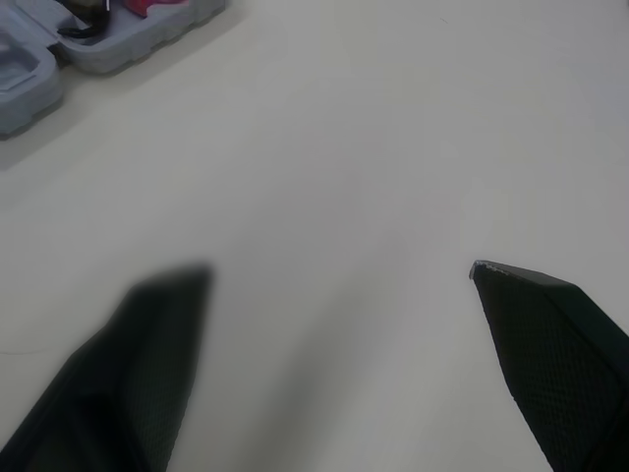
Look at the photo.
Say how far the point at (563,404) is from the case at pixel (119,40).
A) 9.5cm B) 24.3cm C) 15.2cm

B

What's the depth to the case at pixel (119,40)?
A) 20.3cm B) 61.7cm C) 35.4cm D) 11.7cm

A

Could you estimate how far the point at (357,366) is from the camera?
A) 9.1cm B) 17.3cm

B

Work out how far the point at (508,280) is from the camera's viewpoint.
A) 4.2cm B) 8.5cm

B

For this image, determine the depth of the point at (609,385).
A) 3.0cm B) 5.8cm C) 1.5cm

B

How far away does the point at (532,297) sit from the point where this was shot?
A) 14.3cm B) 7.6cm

B

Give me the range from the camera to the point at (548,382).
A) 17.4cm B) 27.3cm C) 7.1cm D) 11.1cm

C

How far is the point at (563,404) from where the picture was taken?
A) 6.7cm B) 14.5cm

A

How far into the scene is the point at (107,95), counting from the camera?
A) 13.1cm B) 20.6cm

B

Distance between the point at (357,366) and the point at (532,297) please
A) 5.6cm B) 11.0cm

B

